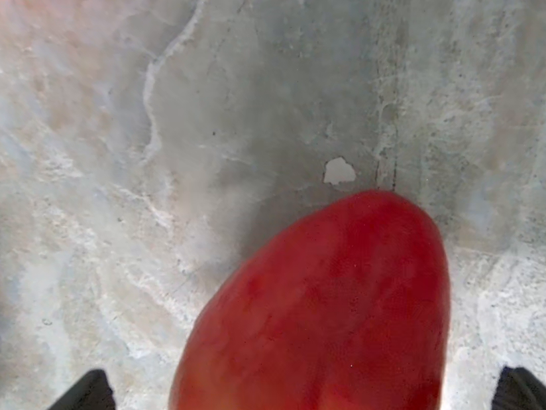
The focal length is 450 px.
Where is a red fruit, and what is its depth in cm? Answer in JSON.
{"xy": [309, 378], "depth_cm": 8.3}
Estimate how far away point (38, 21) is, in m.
0.135
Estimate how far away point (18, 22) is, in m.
0.136
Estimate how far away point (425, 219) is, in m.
0.113
